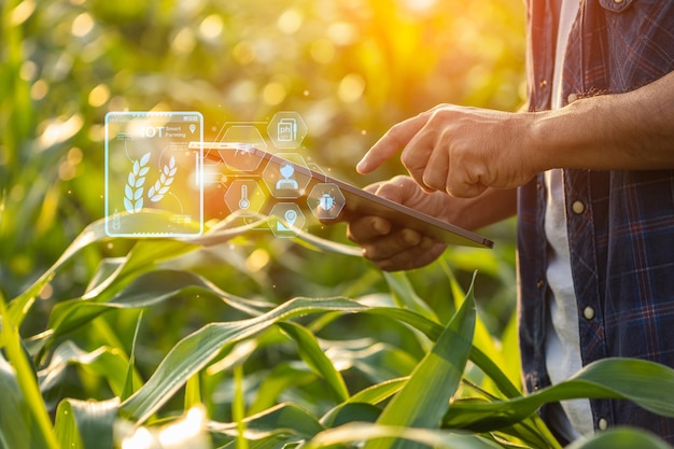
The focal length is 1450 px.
The digital tablet has a depth from the camera of 43 inches.
In camera coordinates, pixel (191, 285) has a depth of 46 inches.
The picture puts pixel (649, 13) at a depth of 42 inches.
Taking depth into account, the digital tablet @ (316, 194) and pixel (146, 128) are 9 inches apart.
The range from the camera to pixel (396, 247) is 47 inches.
distance from pixel (649, 13) to pixel (191, 285) is roughly 16 inches
In this image, the depth of pixel (146, 128) is roughly 50 inches.
